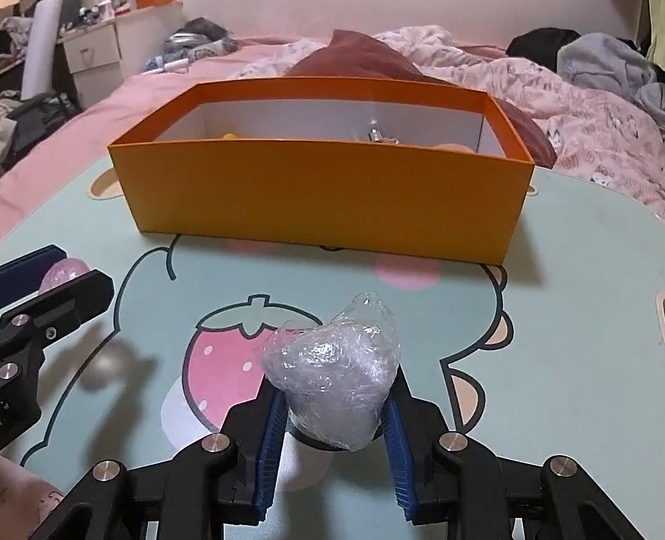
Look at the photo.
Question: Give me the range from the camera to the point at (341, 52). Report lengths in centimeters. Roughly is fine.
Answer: About 39 cm.

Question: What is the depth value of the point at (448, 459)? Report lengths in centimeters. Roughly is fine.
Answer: About 7 cm.

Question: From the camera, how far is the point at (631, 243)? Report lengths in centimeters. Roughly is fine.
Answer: About 21 cm.

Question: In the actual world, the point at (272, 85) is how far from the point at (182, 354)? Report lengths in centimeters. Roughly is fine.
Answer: About 22 cm.

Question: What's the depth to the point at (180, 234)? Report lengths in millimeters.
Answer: About 226 mm.

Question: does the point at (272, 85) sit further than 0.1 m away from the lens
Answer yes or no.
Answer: Yes.

